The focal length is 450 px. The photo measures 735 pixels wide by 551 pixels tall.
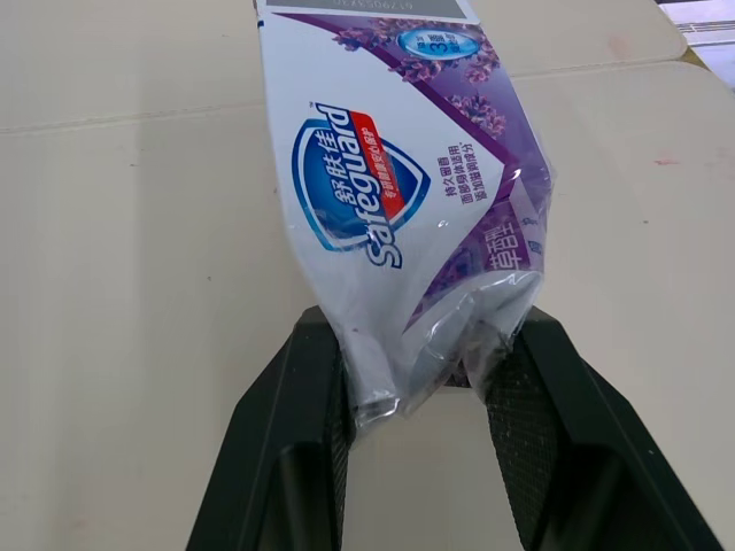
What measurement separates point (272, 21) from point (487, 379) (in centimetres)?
9.4

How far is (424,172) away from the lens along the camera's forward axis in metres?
0.089

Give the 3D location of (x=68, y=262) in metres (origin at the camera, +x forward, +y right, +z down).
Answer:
(0.122, -0.083, -0.004)

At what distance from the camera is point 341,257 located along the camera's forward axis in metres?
0.078

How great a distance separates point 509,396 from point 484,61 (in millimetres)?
77

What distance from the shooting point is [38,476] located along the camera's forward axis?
95 mm

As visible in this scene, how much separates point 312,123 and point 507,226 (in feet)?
0.142

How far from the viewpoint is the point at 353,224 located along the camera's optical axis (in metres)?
0.081

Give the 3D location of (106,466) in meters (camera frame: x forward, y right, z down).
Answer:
(0.096, -0.057, 0.041)

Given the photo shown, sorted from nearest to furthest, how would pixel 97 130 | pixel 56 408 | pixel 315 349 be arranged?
pixel 315 349 → pixel 56 408 → pixel 97 130

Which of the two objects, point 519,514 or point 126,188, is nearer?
point 519,514

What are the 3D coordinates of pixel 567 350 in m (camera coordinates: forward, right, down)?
(0.071, 0.031, 0.012)

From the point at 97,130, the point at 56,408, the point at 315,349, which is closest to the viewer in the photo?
the point at 315,349

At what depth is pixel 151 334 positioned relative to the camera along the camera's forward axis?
111 millimetres

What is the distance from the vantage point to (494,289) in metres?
0.077

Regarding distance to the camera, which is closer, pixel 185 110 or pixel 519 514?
pixel 519 514

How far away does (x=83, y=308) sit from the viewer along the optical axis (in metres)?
0.115

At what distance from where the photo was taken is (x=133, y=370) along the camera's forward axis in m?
0.107

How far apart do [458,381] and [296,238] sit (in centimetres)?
3.9

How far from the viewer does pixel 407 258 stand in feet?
0.264

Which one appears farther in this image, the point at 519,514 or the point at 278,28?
the point at 278,28

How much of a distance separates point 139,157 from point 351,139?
0.287 feet
